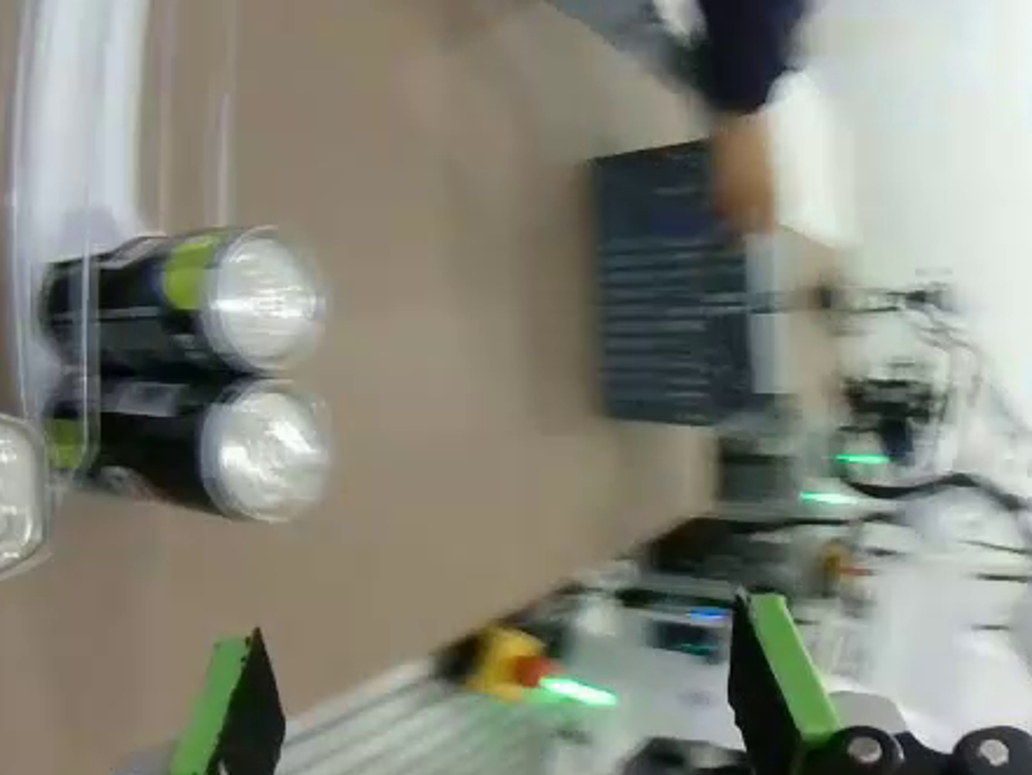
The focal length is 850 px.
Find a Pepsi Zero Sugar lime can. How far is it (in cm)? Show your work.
Location: (239, 448)
Endpoints: (188, 385), (188, 506)
Size in the image = 506 - 385 = 121 px
True size ≈ 4.7 cm
Distance from the camera = focal length * true size / size in the image = 850 * 4.7 / 121 = 33.0 cm
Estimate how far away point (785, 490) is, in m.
2.489
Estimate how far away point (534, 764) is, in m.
1.014
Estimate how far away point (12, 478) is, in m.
0.226
